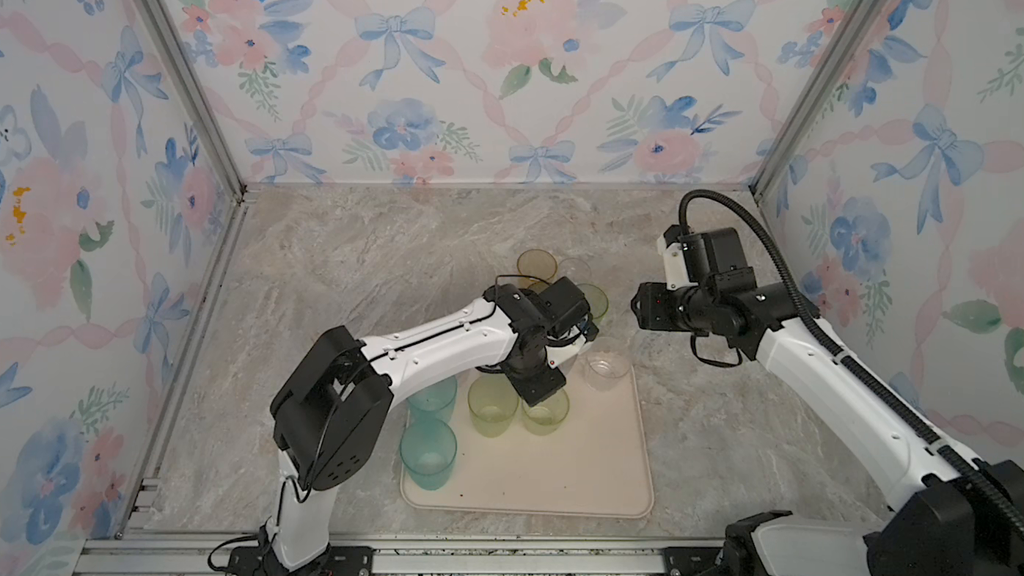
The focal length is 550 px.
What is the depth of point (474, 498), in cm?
82.0
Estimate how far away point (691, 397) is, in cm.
93.0
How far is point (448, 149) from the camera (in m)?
1.215
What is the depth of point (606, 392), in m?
0.926
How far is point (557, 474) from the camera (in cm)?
84.6
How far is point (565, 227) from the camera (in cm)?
118.1
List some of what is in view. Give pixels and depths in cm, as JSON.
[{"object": "small clear glass", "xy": [606, 359], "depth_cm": 94.7}]
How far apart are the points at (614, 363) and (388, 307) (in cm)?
42.6
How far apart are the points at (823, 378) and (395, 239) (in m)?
0.818
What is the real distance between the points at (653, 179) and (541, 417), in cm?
66.1
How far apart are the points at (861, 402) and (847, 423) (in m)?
0.023
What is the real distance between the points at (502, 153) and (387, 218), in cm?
29.3
